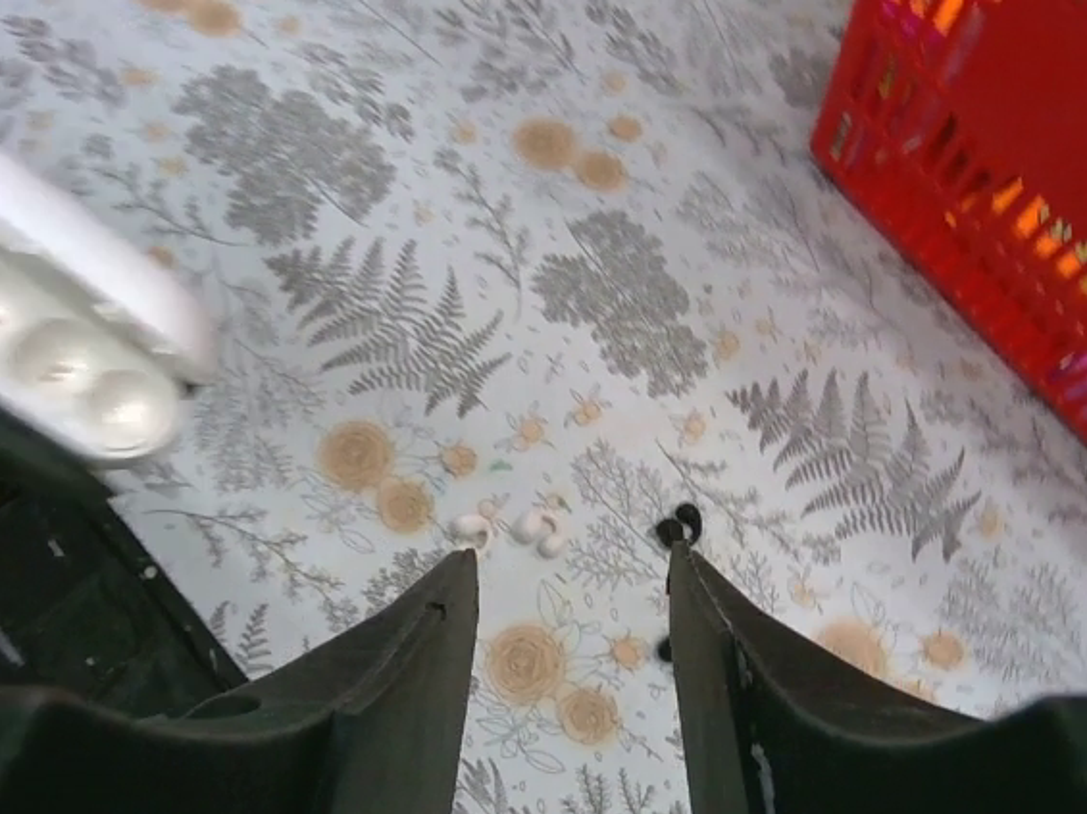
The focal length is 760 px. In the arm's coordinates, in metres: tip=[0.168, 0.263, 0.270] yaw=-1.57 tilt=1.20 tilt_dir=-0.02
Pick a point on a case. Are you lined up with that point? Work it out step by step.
Case: pixel (70, 328)
Where the gripper would land, going straight down: (548, 665)
Error right in the picture ≈ -0.100 m
Error up in the picture ≈ 0.043 m
Picture right, in the arm's axes = (cos(yaw), sin(yaw)) = (cos(-1.57), sin(-1.57)) = (0.001, -1.000)
Picture up, in the arm's axes = (-sin(yaw), cos(yaw)) = (1.000, 0.001)
Move = error right * picture right + error up * picture up = -0.100 * (0.001, -1.000) + 0.043 * (1.000, 0.001) = (0.043, 0.100) m
Target = tip + move = (0.168, 0.263) + (0.043, 0.100) = (0.211, 0.363) m
Distance to move = sqrt(0.043^2 + 0.100^2) = 0.109 m
Lined up (within 0.02 m)? 0.109 >= 0.02, so no
